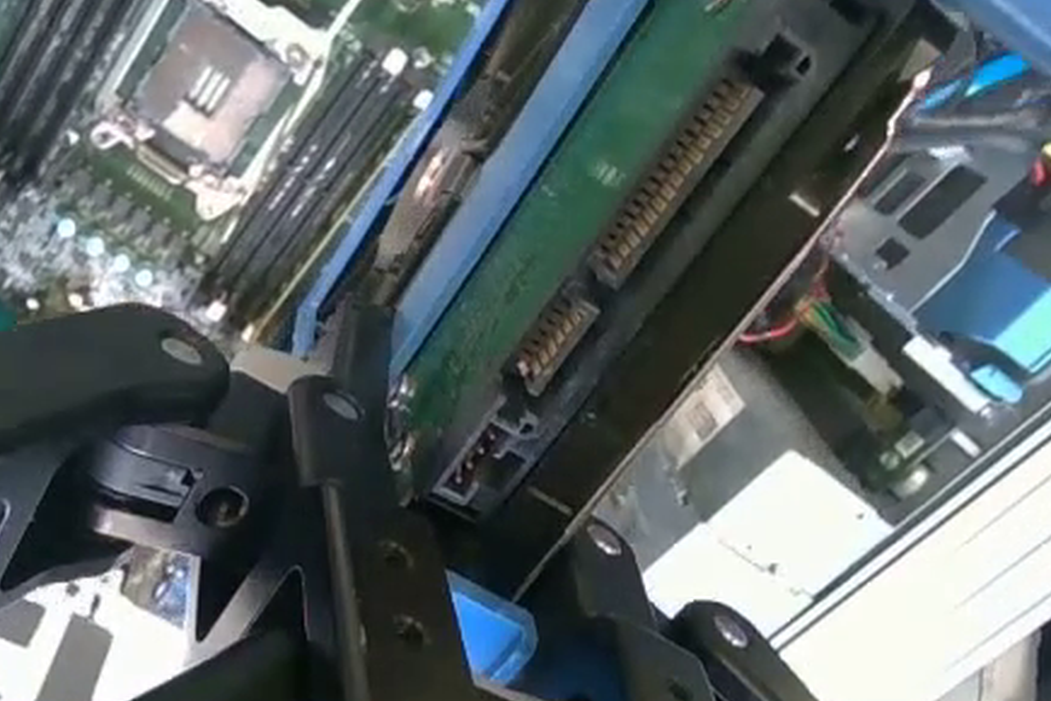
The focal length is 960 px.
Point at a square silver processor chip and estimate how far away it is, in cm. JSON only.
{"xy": [213, 83], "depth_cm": 42.9}
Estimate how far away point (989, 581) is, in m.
0.621
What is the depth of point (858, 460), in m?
0.400
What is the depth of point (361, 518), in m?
0.096
